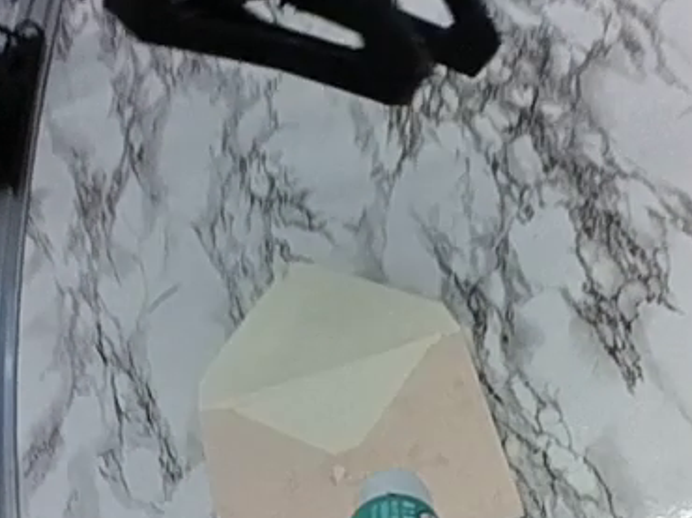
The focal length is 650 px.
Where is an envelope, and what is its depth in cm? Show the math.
Location: (345, 380)
Opposite edges: (204, 450), (475, 372)
Span in pixels = sqrt((475 - 204)^2 + (450 - 372)^2) = 282 px
Actual span ≈ 16.1 cm
Depth = focal length * actual span / span in pixels = 650 * 16.1 / 282 = 37.1 cm
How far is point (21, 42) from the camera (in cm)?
56.0
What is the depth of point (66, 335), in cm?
40.9
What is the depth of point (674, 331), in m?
0.343
